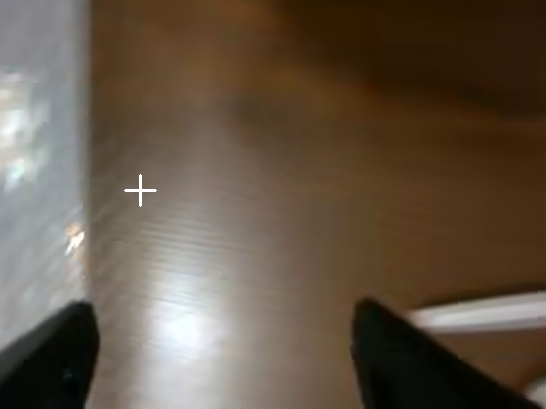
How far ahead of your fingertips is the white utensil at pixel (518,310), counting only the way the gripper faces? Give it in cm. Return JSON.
{"value_cm": 6.5}

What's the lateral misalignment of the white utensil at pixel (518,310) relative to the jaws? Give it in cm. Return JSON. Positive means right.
{"right_cm": 13.2}

